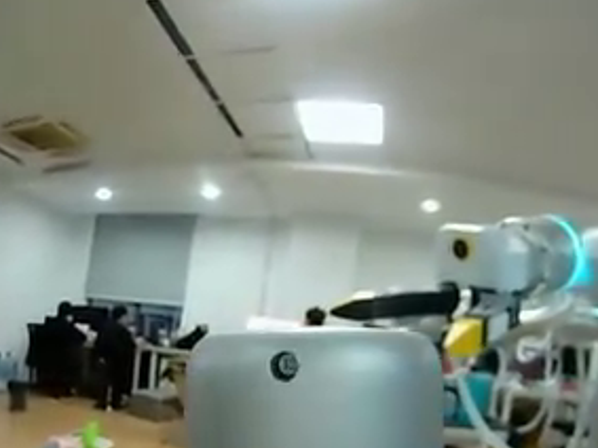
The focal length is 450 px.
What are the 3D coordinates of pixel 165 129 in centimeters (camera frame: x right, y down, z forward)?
(-112.1, -84.4, 367.9)

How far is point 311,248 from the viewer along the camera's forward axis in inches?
207.73

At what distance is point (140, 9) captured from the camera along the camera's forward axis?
220.1cm

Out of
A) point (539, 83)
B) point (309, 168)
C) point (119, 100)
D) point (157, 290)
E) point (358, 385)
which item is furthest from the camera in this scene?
point (157, 290)

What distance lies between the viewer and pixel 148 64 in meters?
2.748

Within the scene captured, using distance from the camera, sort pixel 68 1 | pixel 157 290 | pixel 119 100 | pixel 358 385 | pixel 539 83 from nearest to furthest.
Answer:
pixel 358 385, pixel 68 1, pixel 539 83, pixel 119 100, pixel 157 290

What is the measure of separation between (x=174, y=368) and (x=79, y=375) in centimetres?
203.9

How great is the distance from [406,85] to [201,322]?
372.3 centimetres

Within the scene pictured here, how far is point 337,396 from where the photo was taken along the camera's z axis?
67mm

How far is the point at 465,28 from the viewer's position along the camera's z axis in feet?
6.989

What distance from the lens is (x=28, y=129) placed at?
139.22 inches

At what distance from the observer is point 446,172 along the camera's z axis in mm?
3893

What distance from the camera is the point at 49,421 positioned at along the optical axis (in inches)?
131.56

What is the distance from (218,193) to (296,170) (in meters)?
1.149

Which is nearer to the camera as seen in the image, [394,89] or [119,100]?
[394,89]

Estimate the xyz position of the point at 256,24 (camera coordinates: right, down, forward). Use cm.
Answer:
(-24.4, -114.7, 235.6)

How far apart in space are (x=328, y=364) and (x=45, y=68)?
3353mm

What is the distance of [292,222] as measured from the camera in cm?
538.6

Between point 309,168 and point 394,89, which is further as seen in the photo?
point 309,168

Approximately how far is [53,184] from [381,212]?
3806 mm

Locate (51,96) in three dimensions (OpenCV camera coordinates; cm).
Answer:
(-189.3, -111.0, 303.6)

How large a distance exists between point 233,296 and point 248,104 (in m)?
2.720
